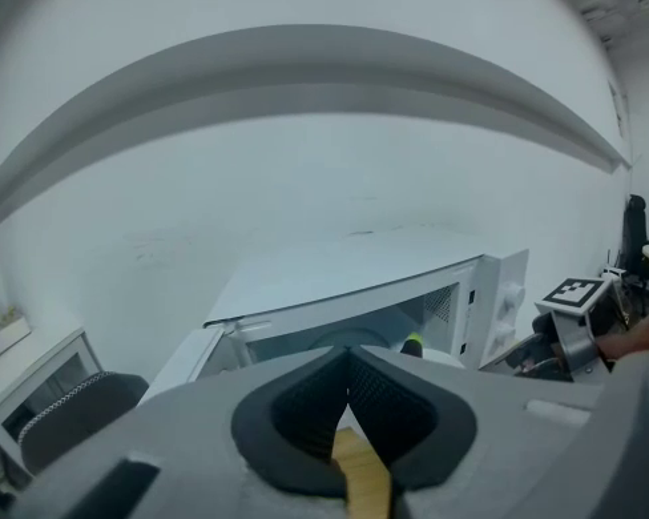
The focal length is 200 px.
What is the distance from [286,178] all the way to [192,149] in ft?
0.94

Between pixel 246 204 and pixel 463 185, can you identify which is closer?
pixel 246 204

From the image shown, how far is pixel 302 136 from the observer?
0.50 metres

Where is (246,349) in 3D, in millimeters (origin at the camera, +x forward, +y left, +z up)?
(190, 79, -90)

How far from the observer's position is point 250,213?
1.737 ft

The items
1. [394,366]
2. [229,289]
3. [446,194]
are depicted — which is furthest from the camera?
[446,194]

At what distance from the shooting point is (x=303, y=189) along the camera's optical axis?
531 mm

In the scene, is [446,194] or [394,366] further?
[446,194]

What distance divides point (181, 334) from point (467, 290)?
0.78m

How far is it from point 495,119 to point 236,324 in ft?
3.46

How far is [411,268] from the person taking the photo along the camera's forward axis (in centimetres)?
23.5

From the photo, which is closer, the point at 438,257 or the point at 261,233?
the point at 438,257

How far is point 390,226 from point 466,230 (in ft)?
1.03

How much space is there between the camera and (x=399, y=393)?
0.07 m

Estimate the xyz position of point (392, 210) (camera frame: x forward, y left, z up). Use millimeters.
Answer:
(569, -205, 147)

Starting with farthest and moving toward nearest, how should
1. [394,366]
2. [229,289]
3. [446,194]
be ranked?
[446,194] > [229,289] > [394,366]

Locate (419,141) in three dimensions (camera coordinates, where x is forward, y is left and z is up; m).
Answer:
(0.532, -0.295, 0.375)

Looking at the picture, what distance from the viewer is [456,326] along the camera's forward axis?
0.867 feet

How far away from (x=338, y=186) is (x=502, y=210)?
68.6 cm

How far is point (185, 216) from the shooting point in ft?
1.67

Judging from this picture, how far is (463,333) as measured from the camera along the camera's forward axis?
27.4cm

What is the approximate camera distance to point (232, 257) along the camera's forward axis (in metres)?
0.55

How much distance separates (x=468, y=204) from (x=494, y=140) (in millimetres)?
317
